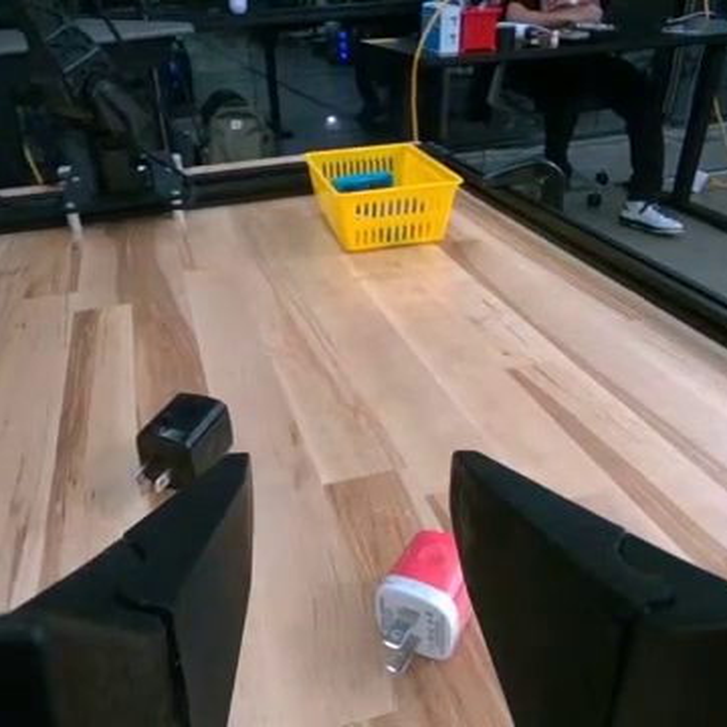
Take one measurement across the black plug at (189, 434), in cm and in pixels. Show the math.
Actual span ≈ 5.6 cm
Edges: (140, 484), (220, 404)
Apparent span = sqrt((220 - 140)^2 + (484 - 404)^2) = 113 px
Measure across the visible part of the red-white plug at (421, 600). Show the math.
Actual span ≈ 4.0 cm
Edges: (410, 544), (434, 659)
Apparent span = sqrt((434 - 410)^2 + (659 - 544)^2) = 117 px
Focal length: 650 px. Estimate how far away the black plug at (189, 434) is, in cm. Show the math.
Depth = focal length * actual span / apparent span = 650 * 5.6 / 113 = 32.2 cm
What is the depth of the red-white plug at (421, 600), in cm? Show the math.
Depth = focal length * actual span / apparent span = 650 * 4.0 / 117 = 22.2 cm
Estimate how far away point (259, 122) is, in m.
3.894
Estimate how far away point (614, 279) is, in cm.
51.8
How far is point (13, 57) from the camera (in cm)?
111.3
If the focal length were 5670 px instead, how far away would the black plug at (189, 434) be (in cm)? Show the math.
Depth = focal length * actual span / apparent span = 5670 * 5.6 / 113 = 281.0 cm
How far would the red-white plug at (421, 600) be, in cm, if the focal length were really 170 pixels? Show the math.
Depth = focal length * actual span / apparent span = 170 * 4.0 / 117 = 5.8 cm
